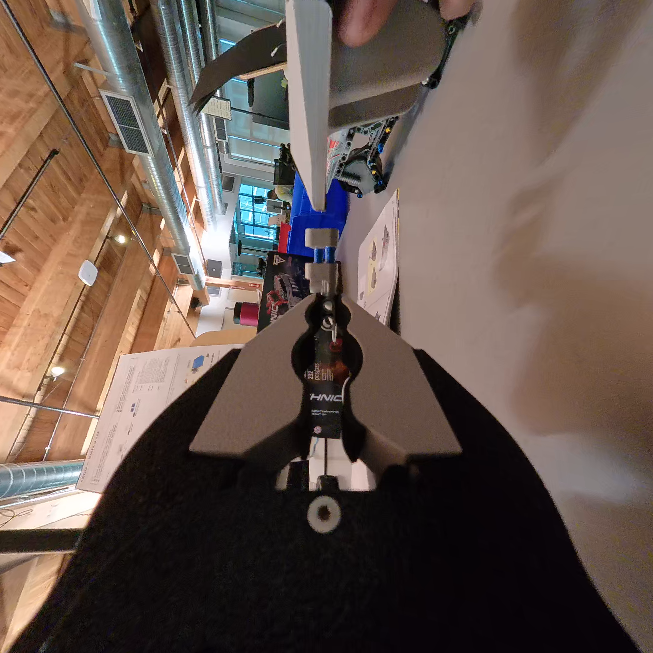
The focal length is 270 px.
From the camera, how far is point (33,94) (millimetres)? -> approximately 2475 millimetres
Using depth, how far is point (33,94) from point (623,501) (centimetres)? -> approximately 422.5 centimetres
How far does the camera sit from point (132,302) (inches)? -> approximately 176.2 inches
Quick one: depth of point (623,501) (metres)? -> approximately 0.087 metres
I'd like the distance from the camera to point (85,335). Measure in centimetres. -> approximately 395.1 centimetres
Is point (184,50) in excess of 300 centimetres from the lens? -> yes
